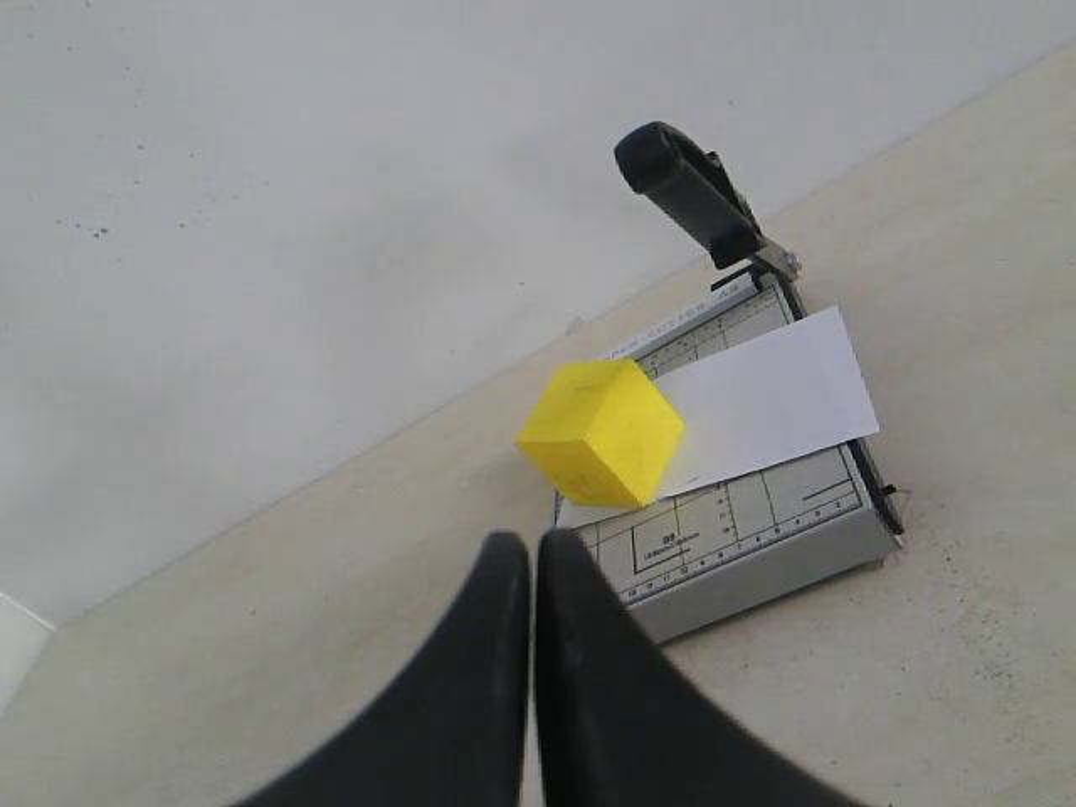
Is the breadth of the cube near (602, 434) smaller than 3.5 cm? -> No.
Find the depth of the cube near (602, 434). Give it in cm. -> About 44.1 cm.
